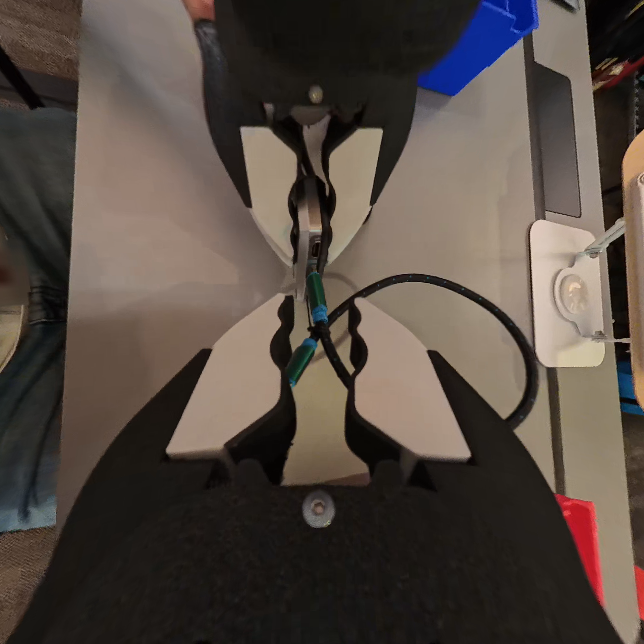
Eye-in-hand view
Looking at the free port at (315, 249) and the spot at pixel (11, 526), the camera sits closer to the free port at (315, 249).
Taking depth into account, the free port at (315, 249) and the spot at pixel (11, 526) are 0.422 m apart.
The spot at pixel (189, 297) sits 0.251 m from the camera.
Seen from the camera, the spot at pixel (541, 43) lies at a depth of 0.461 m.
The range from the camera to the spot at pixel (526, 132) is 0.430 m.
